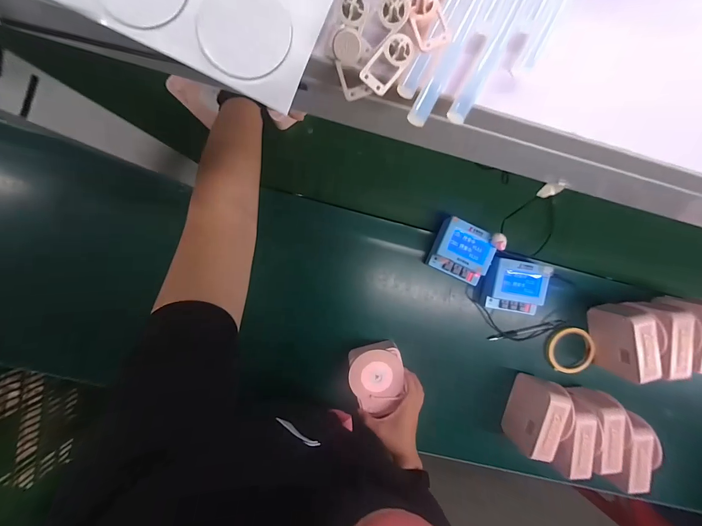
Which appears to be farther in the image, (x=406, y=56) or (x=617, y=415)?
(x=617, y=415)

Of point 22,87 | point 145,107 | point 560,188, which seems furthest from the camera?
point 145,107

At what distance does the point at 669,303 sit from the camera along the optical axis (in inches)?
22.03

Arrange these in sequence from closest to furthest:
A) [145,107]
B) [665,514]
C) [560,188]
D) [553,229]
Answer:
[560,188] < [145,107] < [553,229] < [665,514]

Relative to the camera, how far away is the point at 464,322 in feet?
1.99

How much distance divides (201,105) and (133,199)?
321mm

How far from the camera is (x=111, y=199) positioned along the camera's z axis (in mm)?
657

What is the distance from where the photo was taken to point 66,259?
23.11 inches

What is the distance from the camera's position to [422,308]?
0.59 meters

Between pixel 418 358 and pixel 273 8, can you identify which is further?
pixel 418 358

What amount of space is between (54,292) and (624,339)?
1.06 metres

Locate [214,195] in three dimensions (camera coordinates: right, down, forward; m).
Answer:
(-0.135, -0.067, 0.298)

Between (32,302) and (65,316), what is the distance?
2.46 inches

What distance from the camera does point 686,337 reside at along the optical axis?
0.52m

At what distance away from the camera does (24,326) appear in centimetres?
53.2

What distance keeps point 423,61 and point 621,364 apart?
27.23 inches

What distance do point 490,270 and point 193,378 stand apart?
1.44 metres

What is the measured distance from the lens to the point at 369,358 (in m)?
0.55

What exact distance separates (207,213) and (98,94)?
11.14 inches

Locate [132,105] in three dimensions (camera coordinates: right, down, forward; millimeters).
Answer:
(-318, -230, 437)

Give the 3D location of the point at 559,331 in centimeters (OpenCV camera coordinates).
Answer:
(41.9, 13.8, 60.3)

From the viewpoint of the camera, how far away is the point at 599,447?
529 mm

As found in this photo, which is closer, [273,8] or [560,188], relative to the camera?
[273,8]
